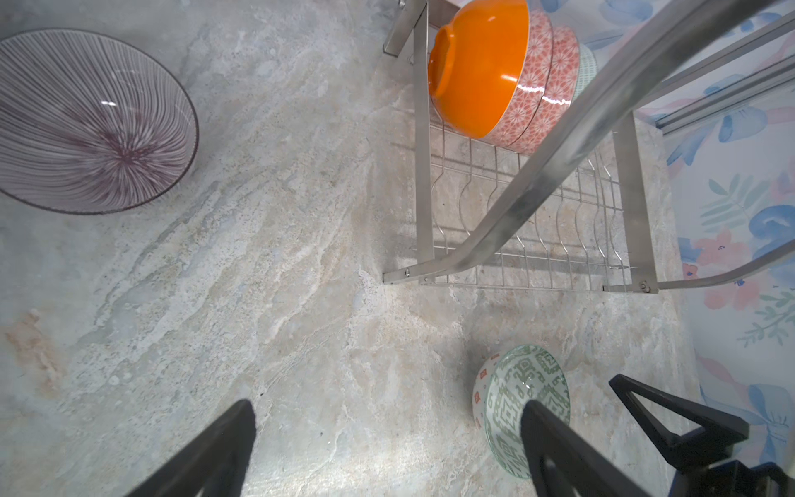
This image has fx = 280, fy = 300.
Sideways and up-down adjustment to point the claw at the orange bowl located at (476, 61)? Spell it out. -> Right by eight centimetres / up by twelve centimetres
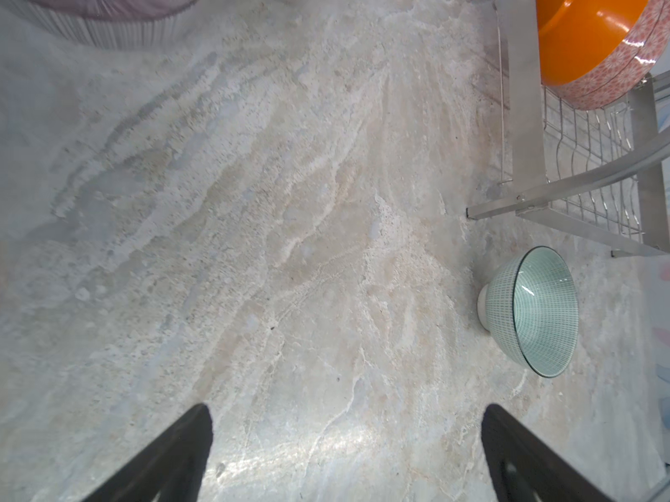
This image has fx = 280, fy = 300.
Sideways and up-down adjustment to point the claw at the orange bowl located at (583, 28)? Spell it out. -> Right by twenty-two centimetres / up by fifteen centimetres
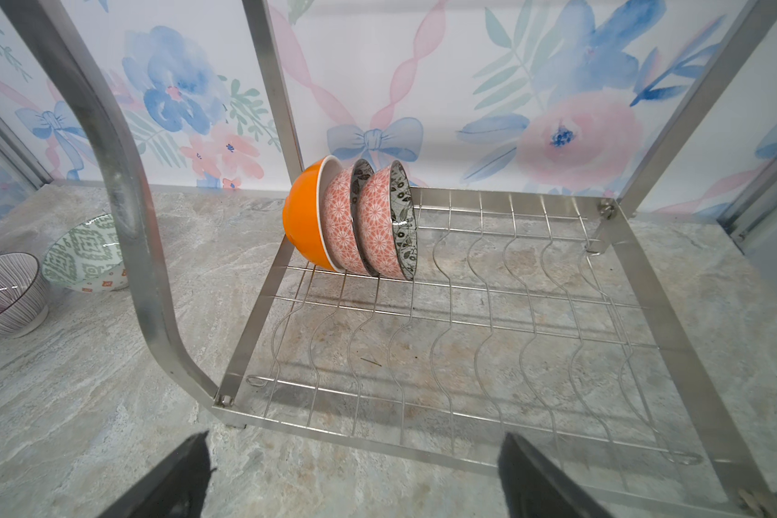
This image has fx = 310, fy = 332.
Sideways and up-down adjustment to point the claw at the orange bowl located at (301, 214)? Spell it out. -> Left by five centimetres / up by zero centimetres
